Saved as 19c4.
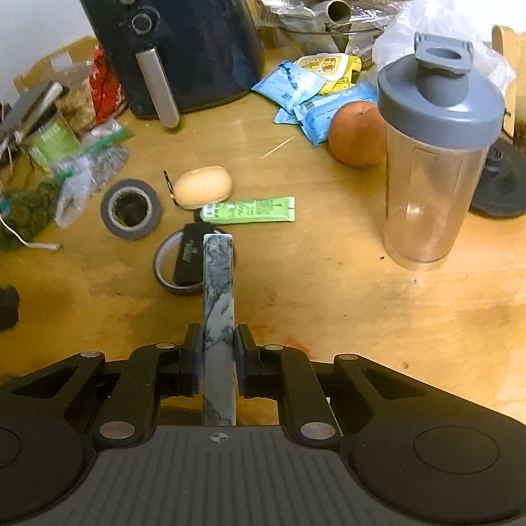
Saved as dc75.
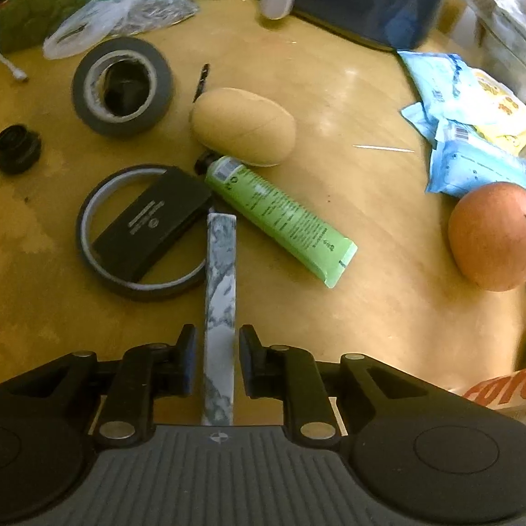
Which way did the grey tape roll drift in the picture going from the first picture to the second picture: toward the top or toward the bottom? toward the top
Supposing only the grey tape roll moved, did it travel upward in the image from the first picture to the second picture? yes
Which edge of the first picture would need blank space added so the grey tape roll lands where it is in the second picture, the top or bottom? bottom
